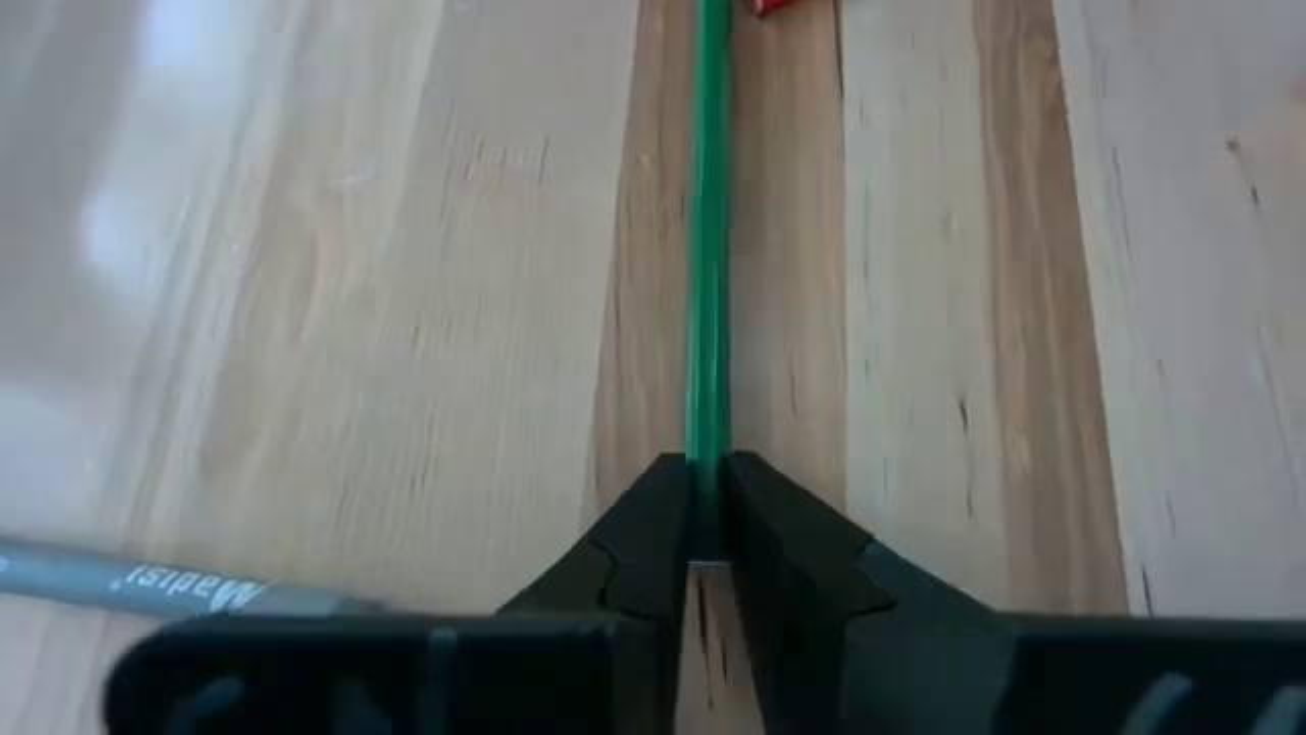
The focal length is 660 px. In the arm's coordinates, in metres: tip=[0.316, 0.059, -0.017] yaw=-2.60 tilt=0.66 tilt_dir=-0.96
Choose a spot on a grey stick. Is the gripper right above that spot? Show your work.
Grey stick: pixel (52, 572)
Going straight down, the gripper lands at: (718, 488)
Gap right in the picture ≈ -0.106 m
Gap up in the picture ≈ -0.013 m
Picture right, in the arm's axes = (cos(yaw), sin(yaw)) = (cos(-2.60), sin(-2.60)) = (-0.857, -0.516)
Picture up, in the arm's axes = (-sin(yaw), cos(yaw)) = (0.516, -0.857)
Move = gap right × picture right + gap up × picture up = -0.106 × (-0.857, -0.516) + (-0.013) × (0.516, -0.857) = (0.084, 0.066) m
New position = tip + move = (0.316, 0.059) + (0.084, 0.066) = (0.400, 0.125) m
Distance to move = √(0.084² + 0.066²) = 0.107 m
Lined up (within 0.02 m)? 0.107 ≥ 0.02, so no
